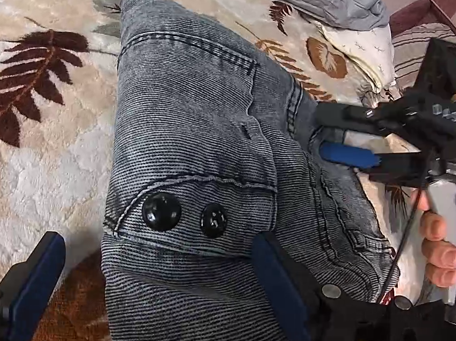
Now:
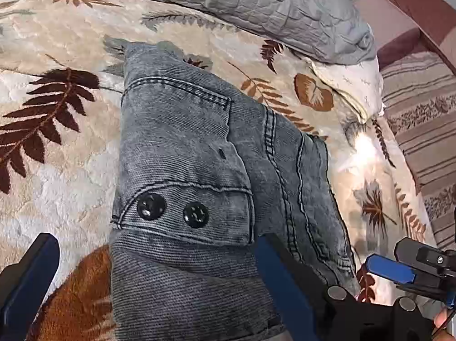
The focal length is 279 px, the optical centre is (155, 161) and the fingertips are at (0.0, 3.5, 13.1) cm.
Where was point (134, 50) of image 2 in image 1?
[133, 1]
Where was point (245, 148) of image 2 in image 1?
[269, 125]
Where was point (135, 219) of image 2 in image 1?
[140, 228]
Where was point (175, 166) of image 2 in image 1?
[191, 152]
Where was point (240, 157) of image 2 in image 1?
[266, 138]
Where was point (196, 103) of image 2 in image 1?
[215, 65]
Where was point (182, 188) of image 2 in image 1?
[200, 185]
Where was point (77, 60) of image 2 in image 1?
[62, 20]
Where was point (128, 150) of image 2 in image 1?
[127, 127]
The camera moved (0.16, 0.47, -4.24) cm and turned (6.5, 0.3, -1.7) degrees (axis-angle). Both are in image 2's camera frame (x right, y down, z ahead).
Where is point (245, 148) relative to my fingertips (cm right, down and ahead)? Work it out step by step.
Match in image 1: (269, 125)
Lens distortion: too large to triangulate
Depth by eye: about 19.5 cm
Right of the camera: about 6.5 cm
Down from the camera: about -0.9 cm
Offset = (right, down, depth) - fingertips = (6.5, -0.9, 19.5) - (0.0, 3.5, 13.1) = (6.5, -4.4, 6.4) cm
Would closing now pinch that exact spot? no
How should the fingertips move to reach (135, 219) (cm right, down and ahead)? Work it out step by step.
Match in image 1: (140, 228)
Lens distortion: small
Corrected for the turn = (140, 228) rotated by (-6.5, -0.3, 1.7) degrees = (135, 262)
Disparity in y = 262 - 219 = 43 px
Pixels from centre = 262 - 161 = 101 px
Depth = (focal length * move down - pixels from centre * move ahead) / disparity = (279 * 0.47 - 101 * (-4.24)) / 43 = (131.13 - (-428.24)) / 43 = 559.37 / 43 = 13.0 cm
Right of the camera = (x - centre x) * depth / focal length = (135 - 155) * 13.0 / 279 = -0.9 cm
Down from the camera = (y - centre y) * depth / focal length = (219 - 161) * 13.0 / 279 = 2.7 cm
Offset = (right, down, depth) - fingertips = (-0.9, 2.7, 13.0) - (0.0, 3.5, 13.1) = (-0.9, -0.8, -0.1) cm
Would closing now pinch that exact spot? yes
